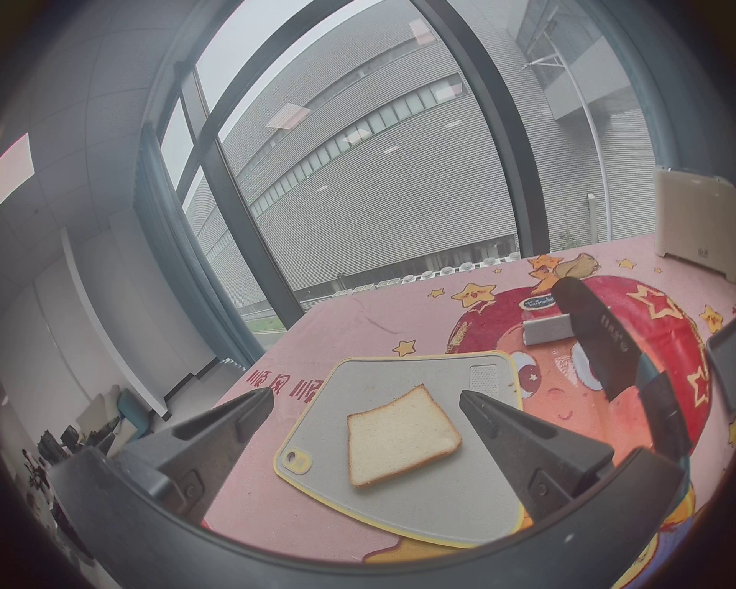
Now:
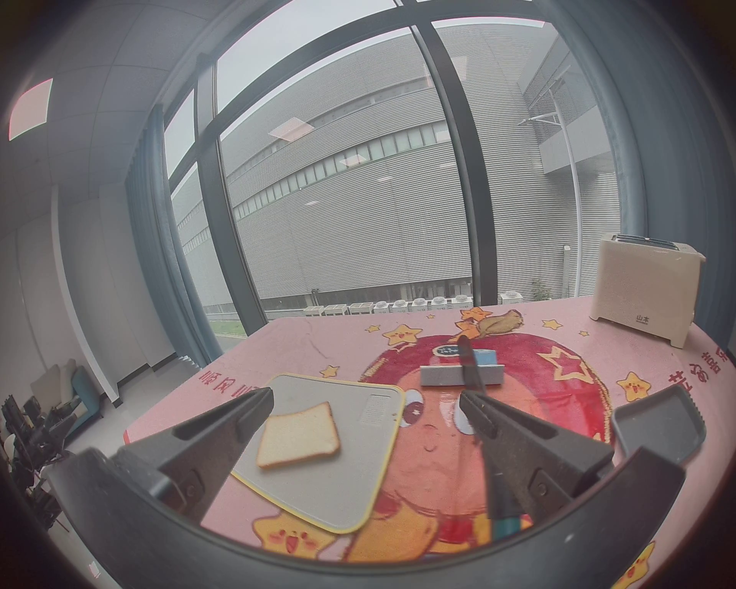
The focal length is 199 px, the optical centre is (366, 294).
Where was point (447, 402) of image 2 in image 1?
[563, 359]
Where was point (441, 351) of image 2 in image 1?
[529, 305]
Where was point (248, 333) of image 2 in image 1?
[288, 325]
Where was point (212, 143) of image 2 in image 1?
[212, 145]
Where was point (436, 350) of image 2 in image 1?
[523, 304]
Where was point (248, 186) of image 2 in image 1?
[259, 178]
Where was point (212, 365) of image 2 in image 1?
[259, 363]
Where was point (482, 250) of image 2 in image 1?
[528, 197]
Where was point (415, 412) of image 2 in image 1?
[532, 377]
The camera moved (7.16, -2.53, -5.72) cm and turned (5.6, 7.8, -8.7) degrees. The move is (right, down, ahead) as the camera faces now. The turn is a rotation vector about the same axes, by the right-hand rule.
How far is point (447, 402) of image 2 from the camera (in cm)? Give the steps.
In image 1: (563, 359)
Lens distortion: too large to triangulate
Depth by eye: about 23.0 cm
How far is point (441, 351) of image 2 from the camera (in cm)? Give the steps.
In image 1: (529, 305)
Lens distortion: too large to triangulate
Depth by eye: about 33.3 cm
